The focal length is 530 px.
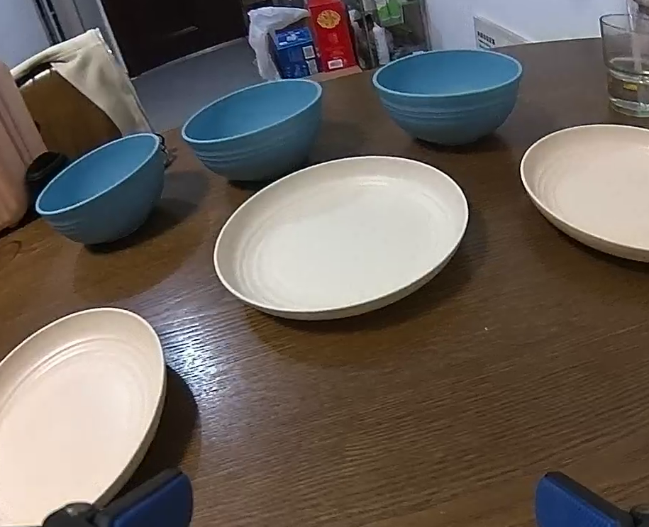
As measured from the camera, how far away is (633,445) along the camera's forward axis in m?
0.232

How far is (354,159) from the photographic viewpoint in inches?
18.70

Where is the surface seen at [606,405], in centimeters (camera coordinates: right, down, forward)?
(15.7, 7.5, 25.7)

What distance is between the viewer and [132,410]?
1.079ft

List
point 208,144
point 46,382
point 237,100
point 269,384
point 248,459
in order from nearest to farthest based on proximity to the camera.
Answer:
1. point 248,459
2. point 269,384
3. point 46,382
4. point 208,144
5. point 237,100

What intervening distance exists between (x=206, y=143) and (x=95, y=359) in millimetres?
222

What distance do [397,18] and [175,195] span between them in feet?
5.524

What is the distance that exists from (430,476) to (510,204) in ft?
0.826

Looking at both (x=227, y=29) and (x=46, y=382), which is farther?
(x=227, y=29)

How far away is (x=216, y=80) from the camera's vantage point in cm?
373.1

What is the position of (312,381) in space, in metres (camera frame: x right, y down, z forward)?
(-0.008, 0.073, 0.323)

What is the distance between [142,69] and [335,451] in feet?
16.924

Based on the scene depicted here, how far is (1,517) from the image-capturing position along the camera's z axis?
284mm

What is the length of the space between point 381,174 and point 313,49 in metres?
1.696

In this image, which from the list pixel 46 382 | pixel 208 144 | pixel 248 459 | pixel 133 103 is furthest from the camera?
pixel 133 103

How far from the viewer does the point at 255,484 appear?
0.274 metres

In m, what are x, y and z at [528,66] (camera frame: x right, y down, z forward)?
(0.278, -0.289, 0.671)

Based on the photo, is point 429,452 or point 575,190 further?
point 575,190

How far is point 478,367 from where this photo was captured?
0.299m

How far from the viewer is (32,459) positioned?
320 millimetres

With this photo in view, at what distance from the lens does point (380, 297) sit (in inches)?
12.84

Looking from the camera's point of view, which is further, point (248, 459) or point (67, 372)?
point (67, 372)

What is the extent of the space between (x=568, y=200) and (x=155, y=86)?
14.323ft
